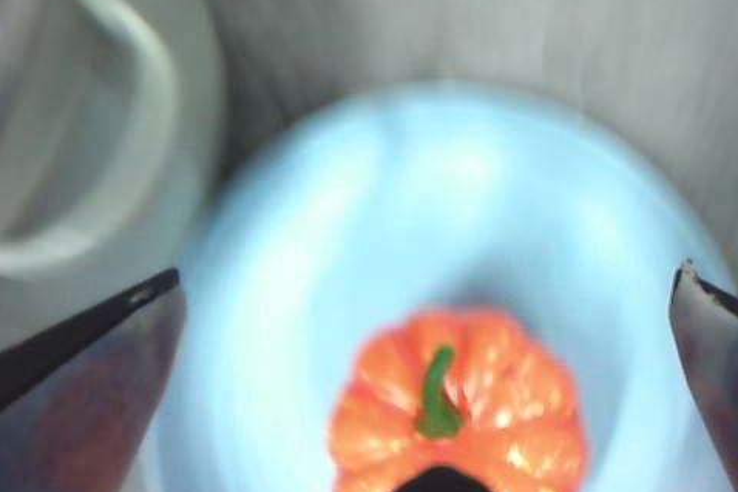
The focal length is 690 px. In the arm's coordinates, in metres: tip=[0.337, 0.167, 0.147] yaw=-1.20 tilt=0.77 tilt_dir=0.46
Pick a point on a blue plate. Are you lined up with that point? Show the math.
Blue plate: pixel (389, 202)
Where the gripper would land if lowered vertically: (448, 342)
Error right in the image ≈ -0.025 m
Error up in the image ≈ 0.060 m
Image right, in the arm's axes = (cos(yaw), sin(yaw)) = (cos(-1.20), sin(-1.20)) = (0.362, -0.932)
Image up, in the arm's axes = (-sin(yaw), cos(yaw)) = (0.932, 0.362)
Move = error right × image right + error up × image up = -0.025 × (0.362, -0.932) + 0.060 × (0.932, 0.362) = (0.047, 0.045) m
Target = tip + move = (0.337, 0.167) + (0.047, 0.045) = (0.384, 0.212) m
Length of the move = √(0.047² + 0.045²) = 0.065 m
Lined up (within 0.02 m)? 0.065 ≥ 0.02, so no
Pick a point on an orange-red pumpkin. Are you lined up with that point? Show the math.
Orange-red pumpkin: pixel (456, 418)
Where the gripper would land if lowered vertically: (448, 342)
Error right in the image ≈ 0.003 m
Error up in the image ≈ -0.020 m
Image right, in the arm's axes = (cos(yaw), sin(yaw)) = (cos(-1.20), sin(-1.20)) = (0.362, -0.932)
Image up, in the arm's axes = (-sin(yaw), cos(yaw)) = (0.932, 0.362)
Move = error right × image right + error up × image up = 0.003 × (0.362, -0.932) + (-0.020) × (0.932, 0.362) = (-0.018, -0.010) m
Target = tip + move = (0.337, 0.167) + (-0.018, -0.010) = (0.319, 0.157) m
Length of the move = √((-0.018)² + (-0.010)²) = 0.021 m
Lined up (within 0.02 m)? 0.021 ≥ 0.02, so no
